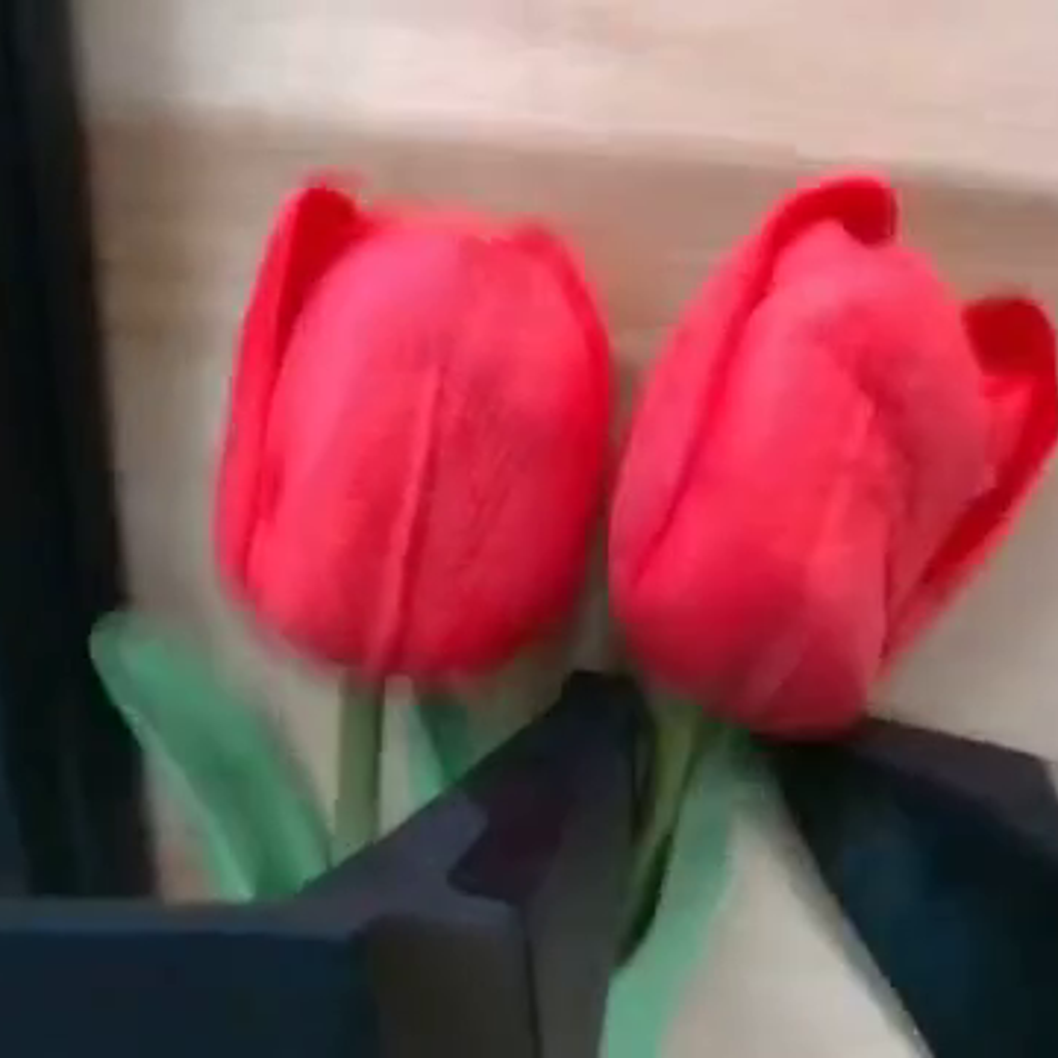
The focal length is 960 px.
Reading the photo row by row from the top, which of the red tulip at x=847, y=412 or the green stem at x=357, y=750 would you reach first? The red tulip
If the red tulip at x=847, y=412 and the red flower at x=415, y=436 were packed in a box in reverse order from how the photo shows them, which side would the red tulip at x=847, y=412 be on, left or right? Left
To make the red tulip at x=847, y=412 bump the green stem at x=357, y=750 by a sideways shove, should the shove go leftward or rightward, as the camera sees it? Leftward
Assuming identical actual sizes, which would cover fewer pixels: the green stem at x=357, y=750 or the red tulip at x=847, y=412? The green stem
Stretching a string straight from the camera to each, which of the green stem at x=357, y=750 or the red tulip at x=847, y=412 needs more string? The green stem
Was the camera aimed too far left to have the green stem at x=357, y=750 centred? No
